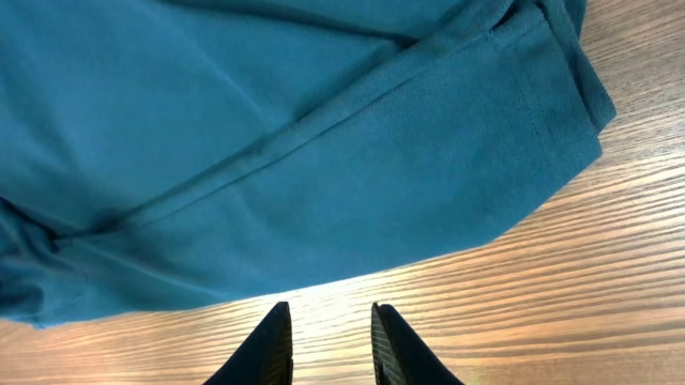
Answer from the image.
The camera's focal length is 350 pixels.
the fabric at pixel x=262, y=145 distance from fingertips - 194 millimeters.
